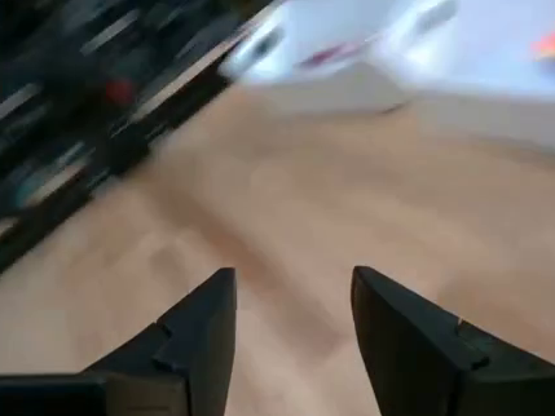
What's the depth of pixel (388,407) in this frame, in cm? From the lens, pixel (388,407) is about 8.4 centimetres away.
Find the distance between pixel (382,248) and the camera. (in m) The distance from the camera to pixel (382,248) is 0.310 metres.
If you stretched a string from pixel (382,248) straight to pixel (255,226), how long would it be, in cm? The distance of pixel (382,248) from pixel (255,226) is about 12.6 centimetres.
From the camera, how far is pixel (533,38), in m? Along the camera's viewing axis, pixel (533,38) is 0.375 metres out.
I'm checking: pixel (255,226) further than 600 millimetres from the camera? no
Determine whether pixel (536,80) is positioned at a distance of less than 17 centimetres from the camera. no
